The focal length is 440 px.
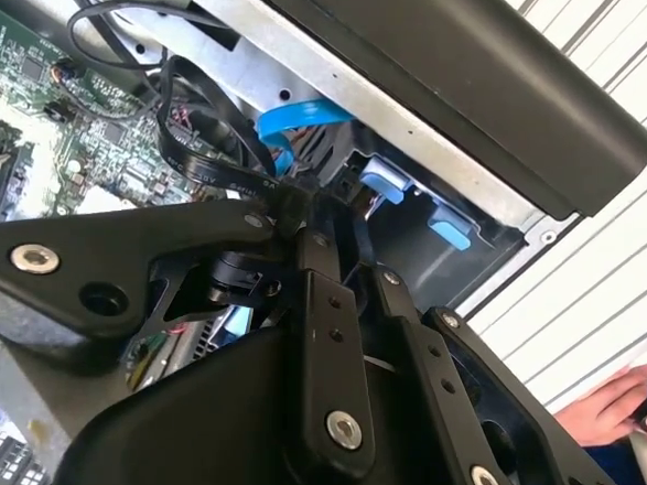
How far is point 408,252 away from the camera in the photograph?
22.5cm

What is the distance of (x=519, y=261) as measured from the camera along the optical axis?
154 millimetres

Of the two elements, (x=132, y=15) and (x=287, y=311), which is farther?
(x=132, y=15)

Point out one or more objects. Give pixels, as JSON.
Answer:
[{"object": "black flat cable", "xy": [200, 169]}, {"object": "blue cable", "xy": [303, 116]}]

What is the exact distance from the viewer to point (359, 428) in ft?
0.226

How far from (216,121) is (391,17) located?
0.194m

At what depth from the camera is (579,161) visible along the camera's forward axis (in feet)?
0.447

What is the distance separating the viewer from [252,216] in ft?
0.374

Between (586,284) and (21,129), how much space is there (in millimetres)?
435

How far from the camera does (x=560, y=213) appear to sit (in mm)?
144

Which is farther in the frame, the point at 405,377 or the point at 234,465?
the point at 405,377

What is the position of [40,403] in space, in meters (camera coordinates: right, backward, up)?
(-0.040, -0.061, -0.023)

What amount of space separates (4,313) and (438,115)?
11.6 cm

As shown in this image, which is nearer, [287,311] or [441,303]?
[287,311]

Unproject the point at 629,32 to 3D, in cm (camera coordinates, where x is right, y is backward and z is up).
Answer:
(18.2, -25.9, 12.5)

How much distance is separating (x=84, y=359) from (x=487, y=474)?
0.216 feet

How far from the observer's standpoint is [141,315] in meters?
0.070

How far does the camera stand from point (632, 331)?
37.7 cm
